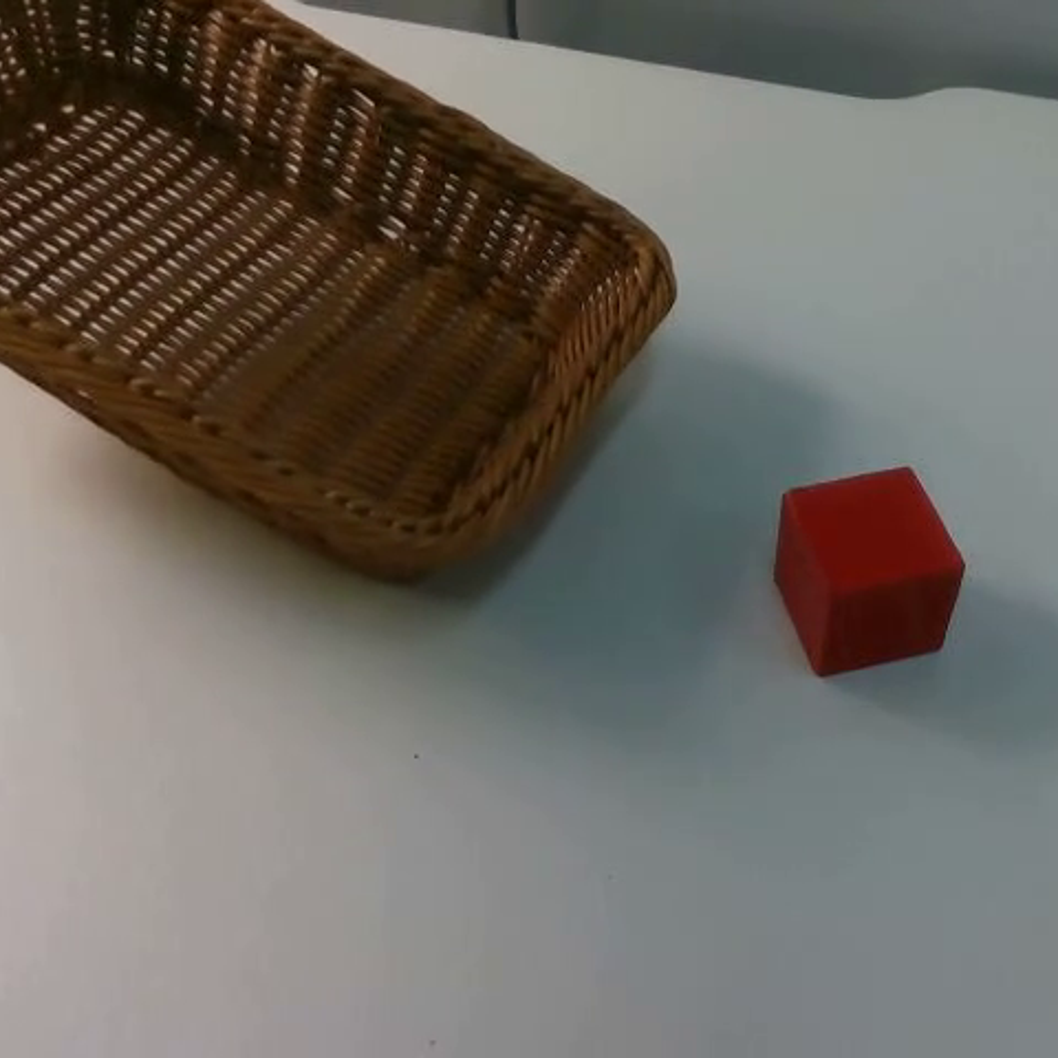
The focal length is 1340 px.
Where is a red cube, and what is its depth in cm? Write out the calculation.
Location: (869, 567)
Edges: (849, 479), (890, 660)
Span in pixels = √((890 - 849)² + (660 - 479)²) = 186 px
True span ≈ 6.7 cm
Depth = focal length × true span / span in pixels = 1340 × 6.7 / 186 = 48.3 cm
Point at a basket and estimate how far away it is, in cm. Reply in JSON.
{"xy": [272, 263], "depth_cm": 56.7}
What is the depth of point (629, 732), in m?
0.47
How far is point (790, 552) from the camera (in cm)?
48.2
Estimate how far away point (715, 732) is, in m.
0.47
